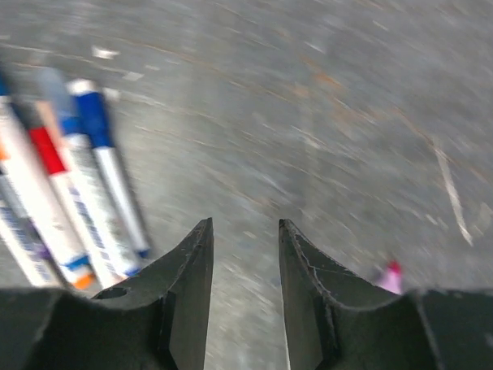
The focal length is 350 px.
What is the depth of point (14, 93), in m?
0.218
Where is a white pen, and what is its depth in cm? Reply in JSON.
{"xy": [83, 88], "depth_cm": 20.7}
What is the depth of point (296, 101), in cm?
21.3
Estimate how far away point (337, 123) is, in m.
0.214
